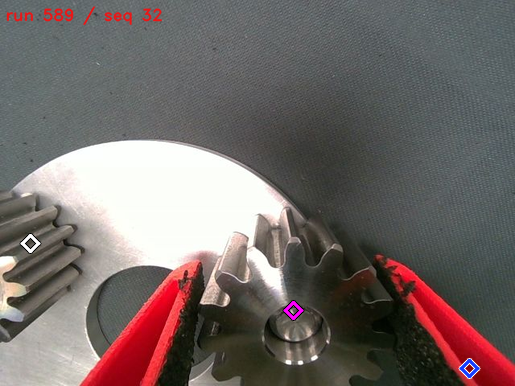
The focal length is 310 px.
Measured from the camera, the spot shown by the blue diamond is 6 cm away.
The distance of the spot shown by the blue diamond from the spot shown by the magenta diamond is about 4 cm.
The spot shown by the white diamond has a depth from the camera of 9 cm.
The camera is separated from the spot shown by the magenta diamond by 8 cm.
